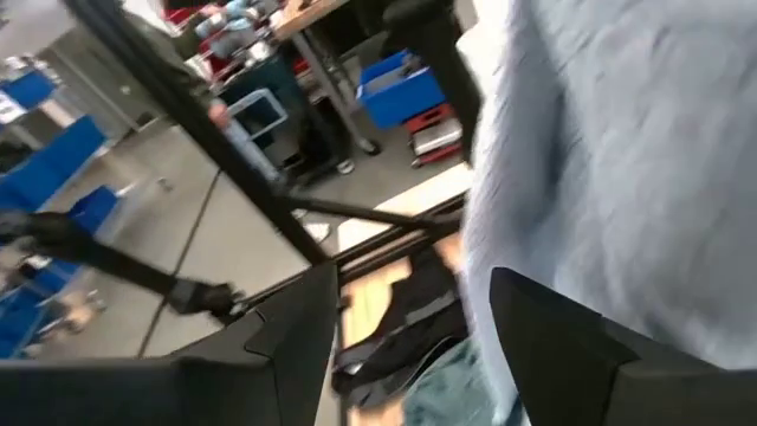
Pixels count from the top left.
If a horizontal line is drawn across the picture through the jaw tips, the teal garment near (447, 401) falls below it.
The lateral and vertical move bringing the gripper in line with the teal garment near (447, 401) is 69 mm to the right and 307 mm down.
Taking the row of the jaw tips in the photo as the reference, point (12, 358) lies below it.
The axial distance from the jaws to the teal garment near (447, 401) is 248 mm.
